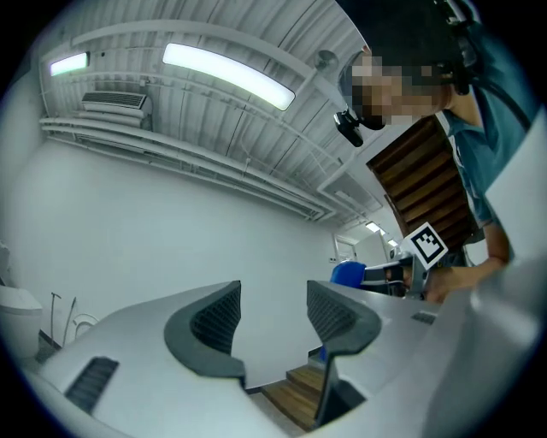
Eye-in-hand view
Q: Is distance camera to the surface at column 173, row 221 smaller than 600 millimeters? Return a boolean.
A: false
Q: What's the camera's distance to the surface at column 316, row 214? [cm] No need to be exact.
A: 202 centimeters.
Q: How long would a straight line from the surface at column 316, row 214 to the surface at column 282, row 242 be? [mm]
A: Straight line: 779 millimeters.
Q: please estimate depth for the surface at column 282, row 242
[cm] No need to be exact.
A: Around 168 centimeters.
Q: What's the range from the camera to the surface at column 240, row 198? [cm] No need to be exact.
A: Roughly 163 centimeters.
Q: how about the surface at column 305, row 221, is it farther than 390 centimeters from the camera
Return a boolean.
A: false
